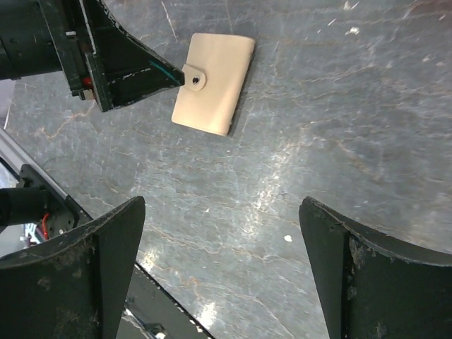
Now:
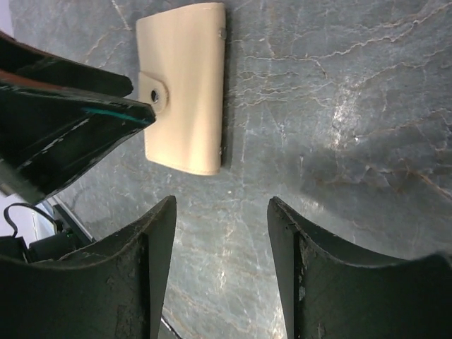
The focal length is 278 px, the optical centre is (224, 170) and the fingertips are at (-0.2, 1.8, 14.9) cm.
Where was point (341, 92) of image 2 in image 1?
[308, 99]
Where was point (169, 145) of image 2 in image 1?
[196, 113]
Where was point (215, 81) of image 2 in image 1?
[240, 80]
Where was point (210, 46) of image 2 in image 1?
[243, 60]
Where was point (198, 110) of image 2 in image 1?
[225, 94]
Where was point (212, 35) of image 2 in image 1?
[246, 55]
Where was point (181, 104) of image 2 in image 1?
[214, 88]
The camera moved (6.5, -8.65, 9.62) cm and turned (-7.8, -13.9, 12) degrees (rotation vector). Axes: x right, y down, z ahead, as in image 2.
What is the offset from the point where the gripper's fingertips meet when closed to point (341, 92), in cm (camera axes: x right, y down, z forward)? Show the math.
Same point in image 1: (308, 99)
Lens distortion: small
With the camera's turn undone = (308, 99) rotated by (7.8, 13.9, -12) degrees = (371, 20)
Parallax in y = 20 - 92 = -72 px
Pixels from centre = 20 - 170 = -150 px
Depth = (focal length × move down - pixels from centre × move ahead) / parallax = (278 × (-8.65) - (-150) × 9.62) / (-72) = (-2404.7 - (-1443)) / (-72) = -961.7 / (-72) = 13.4 cm
Right of the camera = (x - centre x) × depth / focal length = (341 - 224) × 13.4 / 278 = 5.6 cm
Down from the camera = (y - centre y) × depth / focal length = (92 - 170) × 13.4 / 278 = -3.8 cm
From the fingertips = (right, down, depth) - fingertips = (5.6, -3.8, 13.4) - (-0.2, 1.8, 14.9) = (5.8, -5.6, -1.5) cm
Between the fingers? no
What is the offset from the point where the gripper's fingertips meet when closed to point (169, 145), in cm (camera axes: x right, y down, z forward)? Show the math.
Same point in image 1: (196, 113)
Lens distortion: small
With the camera's turn undone = (196, 113) rotated by (7.8, 13.9, -12) degrees = (248, 73)
Parallax in x = 248 - 169 = 79 px
Pixels from centre = 248 - 224 = 24 px
Depth = (focal length × move right - pixels from centre × move ahead) / parallax = (278 × 6.5 - 24 × 9.62) / 79 = (1807 - 230.88) / 79 = 1576.12 / 79 = 20.0 cm
Right of the camera = (x - centre x) × depth / focal length = (169 - 224) × 20.0 / 278 = -4.0 cm
Down from the camera = (y - centre y) × depth / focal length = (145 - 170) × 20.0 / 278 = -1.8 cm
From the fingertips = (right, down, depth) - fingertips = (-4.0, -1.8, 20.0) - (-0.2, 1.8, 14.9) = (-3.8, -3.6, 5.1) cm
Between the fingers? no
